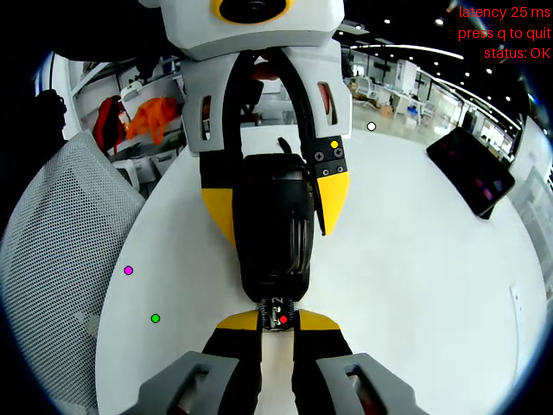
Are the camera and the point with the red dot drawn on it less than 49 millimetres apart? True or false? False
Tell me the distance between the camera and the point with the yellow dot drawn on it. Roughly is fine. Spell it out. One hundred two millimetres
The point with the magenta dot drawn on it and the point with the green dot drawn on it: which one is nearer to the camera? The point with the green dot drawn on it
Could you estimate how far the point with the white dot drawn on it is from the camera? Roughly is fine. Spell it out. Two thousand two hundred fifty-nine millimetres
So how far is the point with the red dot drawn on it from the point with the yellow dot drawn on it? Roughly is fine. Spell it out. One hundred nineteen millimetres
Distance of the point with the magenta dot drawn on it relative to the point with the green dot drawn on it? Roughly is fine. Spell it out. Seventy-three millimetres
